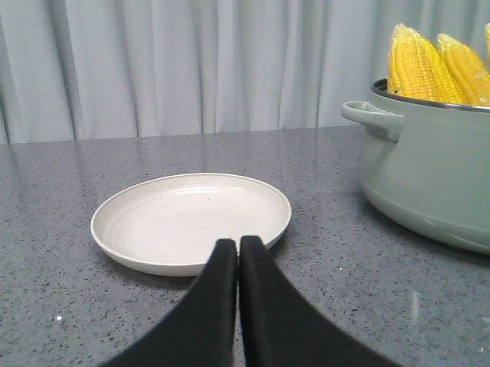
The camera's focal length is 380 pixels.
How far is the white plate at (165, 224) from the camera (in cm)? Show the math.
Real span ~ 18.6 cm
Edge pixels: (91, 224), (286, 224)
Span in the image = 286 - 91 = 195 px
Distance = focal length * real span / span in the image = 380 * 18.6 / 195 = 36.2 cm
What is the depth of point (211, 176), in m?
0.48
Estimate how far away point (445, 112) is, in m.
0.31
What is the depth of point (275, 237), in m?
0.33
